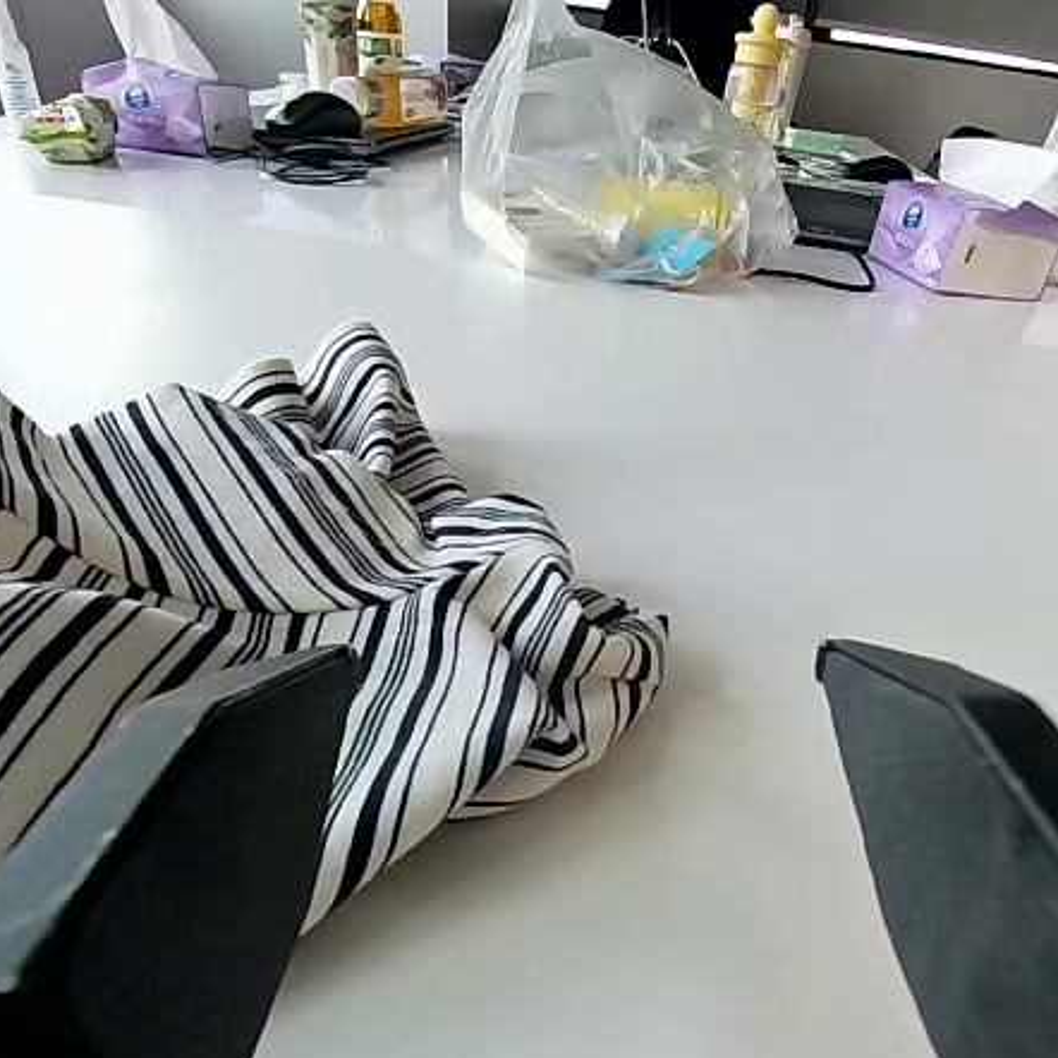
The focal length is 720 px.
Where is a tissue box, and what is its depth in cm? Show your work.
Position in the image: (953, 240)
Opposite edges: (879, 223), (1051, 263)
Size in pixels = sqrt((1051 - 879)^2 + (263 - 223)^2) = 177 px
True size: about 14.4 cm
Distance = focal length * true size / size in pixels = 720 * 14.4 / 177 = 58.6 cm
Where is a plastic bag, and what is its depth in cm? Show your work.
Position in the image: (609, 168)
Opposite edges: (472, 96), (764, 261)
Size in pixels = sqrt((764 - 472)^2 + (261 - 96)^2) = 335 px
True size: about 23.5 cm
Distance = focal length * true size / size in pixels = 720 * 23.5 / 335 = 50.5 cm
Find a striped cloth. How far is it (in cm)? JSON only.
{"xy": [439, 575], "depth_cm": 18.1}
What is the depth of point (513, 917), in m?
0.14
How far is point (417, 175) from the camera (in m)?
0.73
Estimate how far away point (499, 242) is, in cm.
49.7
